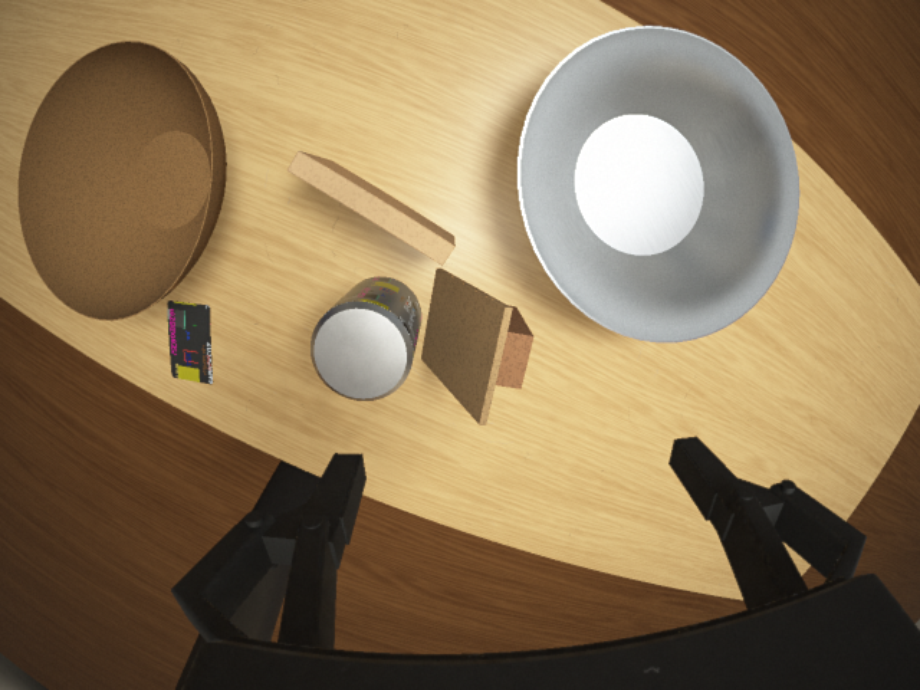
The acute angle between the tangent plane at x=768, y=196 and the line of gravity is 35 degrees.
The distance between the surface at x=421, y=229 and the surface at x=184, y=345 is 29.8cm.
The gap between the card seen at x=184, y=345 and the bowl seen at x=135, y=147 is 5.7cm.
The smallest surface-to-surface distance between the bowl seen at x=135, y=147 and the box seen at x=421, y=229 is 5.0cm.
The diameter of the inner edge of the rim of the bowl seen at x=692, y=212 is 25.2cm.
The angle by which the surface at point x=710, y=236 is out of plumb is 53 degrees.
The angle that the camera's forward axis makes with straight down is 18 degrees.
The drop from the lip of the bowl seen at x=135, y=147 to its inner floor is 10.9cm.
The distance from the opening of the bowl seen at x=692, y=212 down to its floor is 7.3cm.
